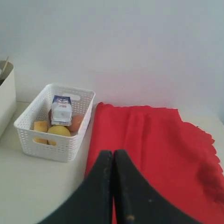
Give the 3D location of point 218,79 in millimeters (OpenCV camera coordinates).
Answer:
(315, -96, 685)

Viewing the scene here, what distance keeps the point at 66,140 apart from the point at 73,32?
0.293 m

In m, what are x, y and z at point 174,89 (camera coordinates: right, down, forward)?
(0.192, -0.068, 0.710)

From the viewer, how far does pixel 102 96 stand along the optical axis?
732 millimetres

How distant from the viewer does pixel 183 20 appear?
22.94 inches

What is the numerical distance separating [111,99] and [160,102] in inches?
6.26

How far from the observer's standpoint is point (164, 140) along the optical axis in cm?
63.1

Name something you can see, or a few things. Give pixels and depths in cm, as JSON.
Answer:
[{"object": "milk carton", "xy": [61, 109], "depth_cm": 56.7}, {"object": "white lattice basket", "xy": [54, 135], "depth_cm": 49.9}, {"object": "red cloth", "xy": [157, 140], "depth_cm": 62.9}]

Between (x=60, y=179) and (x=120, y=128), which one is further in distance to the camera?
(x=120, y=128)

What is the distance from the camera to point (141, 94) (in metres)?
0.723

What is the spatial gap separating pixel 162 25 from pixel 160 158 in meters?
0.338

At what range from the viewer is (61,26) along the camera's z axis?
598 millimetres

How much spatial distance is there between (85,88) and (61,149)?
0.810 feet

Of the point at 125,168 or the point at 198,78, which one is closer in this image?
the point at 125,168

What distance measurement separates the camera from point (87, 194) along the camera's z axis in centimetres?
7.8

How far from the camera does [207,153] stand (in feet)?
1.968

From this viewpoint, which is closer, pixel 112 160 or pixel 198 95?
pixel 112 160

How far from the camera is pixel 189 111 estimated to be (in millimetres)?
759
